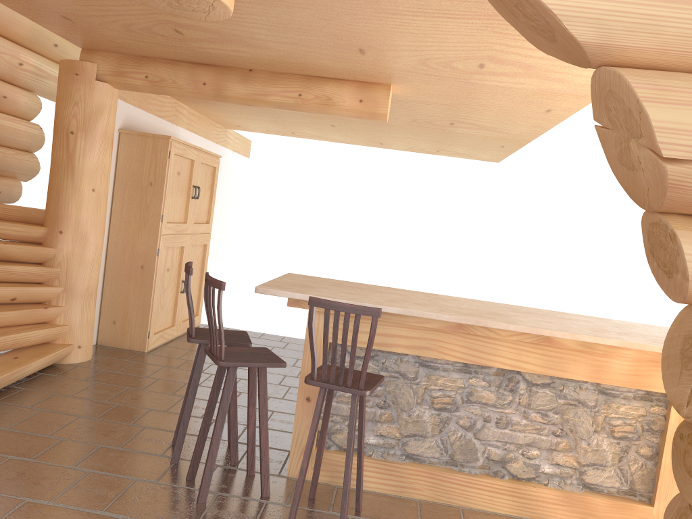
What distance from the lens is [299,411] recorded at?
157 inches

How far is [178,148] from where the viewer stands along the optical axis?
6752 millimetres

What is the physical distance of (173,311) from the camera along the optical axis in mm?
7429

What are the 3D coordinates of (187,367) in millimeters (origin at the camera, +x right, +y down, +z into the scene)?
(-1668, 1134, 6306)

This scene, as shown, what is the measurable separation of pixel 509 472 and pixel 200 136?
6944 millimetres

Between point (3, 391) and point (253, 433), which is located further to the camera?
point (3, 391)

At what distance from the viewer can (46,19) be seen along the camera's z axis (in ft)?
15.9

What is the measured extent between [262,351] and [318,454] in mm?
724

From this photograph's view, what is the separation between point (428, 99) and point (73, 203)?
11.8 ft

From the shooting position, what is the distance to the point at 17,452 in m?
3.85

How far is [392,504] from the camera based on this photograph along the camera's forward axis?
3827 mm

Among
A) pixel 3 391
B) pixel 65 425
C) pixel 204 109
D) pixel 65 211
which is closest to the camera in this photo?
pixel 65 425

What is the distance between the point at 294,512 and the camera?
3.36 meters

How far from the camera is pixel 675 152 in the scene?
2.05 meters

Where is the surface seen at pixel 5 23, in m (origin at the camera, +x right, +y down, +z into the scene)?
(-3.54, -2.45, 6.23)

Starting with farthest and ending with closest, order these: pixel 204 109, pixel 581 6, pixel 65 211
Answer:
pixel 204 109, pixel 65 211, pixel 581 6

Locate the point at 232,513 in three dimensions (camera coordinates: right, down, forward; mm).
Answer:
(-652, 1462, 3452)

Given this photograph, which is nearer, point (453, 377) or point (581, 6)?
point (581, 6)

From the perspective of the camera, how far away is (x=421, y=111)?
6.52 meters

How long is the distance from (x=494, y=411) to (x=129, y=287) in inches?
172

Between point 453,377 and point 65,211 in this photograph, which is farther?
point 65,211

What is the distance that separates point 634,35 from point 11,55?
20.8 ft

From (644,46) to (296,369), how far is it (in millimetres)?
5332
